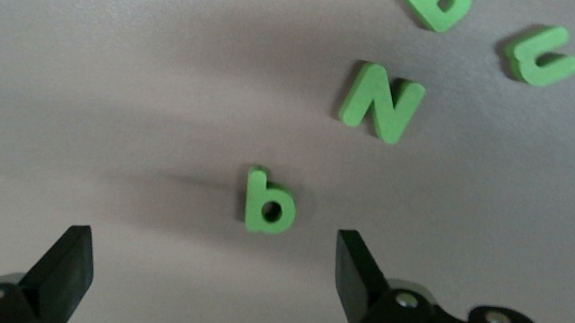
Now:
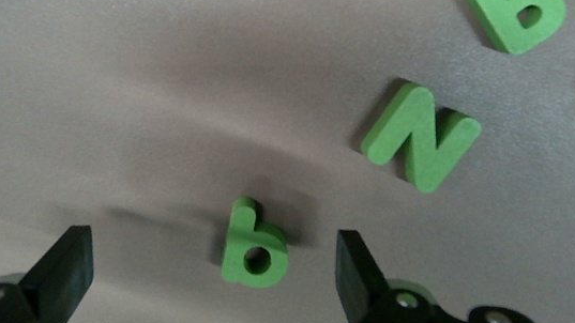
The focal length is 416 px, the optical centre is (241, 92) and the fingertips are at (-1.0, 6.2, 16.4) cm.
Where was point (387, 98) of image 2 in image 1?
[352, 76]
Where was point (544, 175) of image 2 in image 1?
[481, 120]
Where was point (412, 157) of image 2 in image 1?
[377, 118]
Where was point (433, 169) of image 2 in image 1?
[394, 125]
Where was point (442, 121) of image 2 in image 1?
[396, 88]
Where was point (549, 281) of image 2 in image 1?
[499, 202]
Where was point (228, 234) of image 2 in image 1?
[247, 194]
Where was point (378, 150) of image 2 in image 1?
[350, 115]
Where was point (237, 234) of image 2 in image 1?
[254, 193]
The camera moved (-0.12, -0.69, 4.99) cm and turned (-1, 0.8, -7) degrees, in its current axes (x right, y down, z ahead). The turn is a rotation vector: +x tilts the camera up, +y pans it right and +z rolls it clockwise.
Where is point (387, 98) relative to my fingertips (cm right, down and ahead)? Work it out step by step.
Match in image 1: (352, 76)
Lens distortion: small
Without the rotation = (352, 76) rotated by (1, -0.8, 7) degrees = (347, 82)
Disparity in x = 347 - 387 = -40 px
Pixels from centre = 347 - 241 = 106 px
Depth = (focal length * move right - pixels from centre * move ahead) / disparity = (416 * (-0.12) - 106 * 4.99) / (-40) = (-49.92 - 528.94) / (-40) = -578.86 / (-40) = 14.5 cm
Right of the camera = (x - centre x) * depth / focal length = (387 - 241) * 14.5 / 416 = 5.1 cm
Down from the camera = (y - centre y) * depth / focal length = (98 - 92) * 14.5 / 416 = 0.2 cm
Offset = (right, down, depth) - fingertips = (5.1, 0.2, 14.5) - (-1.0, 6.2, 16.4) = (6.1, -6.0, -1.9) cm
Between the fingers? no
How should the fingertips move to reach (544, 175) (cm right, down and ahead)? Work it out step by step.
Match in image 1: (481, 120)
Lens distortion: small
Without the rotation = (481, 120) rotated by (1, -0.8, 7) degrees = (468, 141)
Disparity in x = 468 - 544 = -76 px
Pixels from centre = 468 - 241 = 227 px
Depth = (focal length * move right - pixels from centre * move ahead) / disparity = (416 * (-0.12) - 227 * 4.99) / (-76) = (-49.92 - 1132.73) / (-76) = -1182.65 / (-76) = 15.6 cm
Right of the camera: about 11.5 cm
Down from the camera: about 3.2 cm
Offset = (right, down, depth) - fingertips = (11.5, 3.2, 15.6) - (-1.0, 6.2, 16.4) = (12.5, -3.0, -0.8) cm
Between the fingers? no
